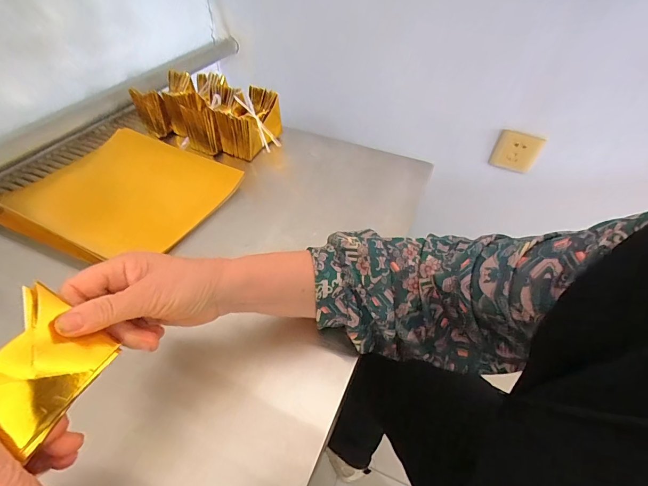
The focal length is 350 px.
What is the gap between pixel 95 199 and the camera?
53.9 cm

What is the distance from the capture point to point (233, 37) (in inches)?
32.70

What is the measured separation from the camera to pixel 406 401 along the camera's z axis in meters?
0.565

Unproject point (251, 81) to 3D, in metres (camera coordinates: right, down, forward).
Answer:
(-0.191, -0.426, 0.927)

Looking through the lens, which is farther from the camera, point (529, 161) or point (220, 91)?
point (529, 161)

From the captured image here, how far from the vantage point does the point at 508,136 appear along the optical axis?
0.745 meters

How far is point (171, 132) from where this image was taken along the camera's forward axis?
61.2cm

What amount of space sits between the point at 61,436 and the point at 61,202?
420 millimetres

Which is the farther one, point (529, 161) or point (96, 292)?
point (529, 161)

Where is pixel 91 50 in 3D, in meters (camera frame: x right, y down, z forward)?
(-0.402, -0.332, 0.607)

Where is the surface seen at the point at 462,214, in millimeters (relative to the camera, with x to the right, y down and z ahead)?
(331, -68, 841)

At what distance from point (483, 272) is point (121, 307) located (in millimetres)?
284

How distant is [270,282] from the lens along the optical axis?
1.003 ft

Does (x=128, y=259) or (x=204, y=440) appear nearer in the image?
(x=128, y=259)

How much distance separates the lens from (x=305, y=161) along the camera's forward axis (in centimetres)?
57.8

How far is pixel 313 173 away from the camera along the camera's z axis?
549 millimetres

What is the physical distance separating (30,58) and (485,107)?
756 millimetres

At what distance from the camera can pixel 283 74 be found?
88.0cm

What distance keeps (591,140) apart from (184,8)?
2.950 ft

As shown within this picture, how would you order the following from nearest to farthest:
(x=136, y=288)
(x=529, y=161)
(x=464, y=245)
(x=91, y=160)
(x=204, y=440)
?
(x=136, y=288), (x=464, y=245), (x=91, y=160), (x=204, y=440), (x=529, y=161)

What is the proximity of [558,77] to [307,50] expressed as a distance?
47.5 cm

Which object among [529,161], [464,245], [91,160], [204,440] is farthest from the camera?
[529,161]

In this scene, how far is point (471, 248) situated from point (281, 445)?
53.4 centimetres
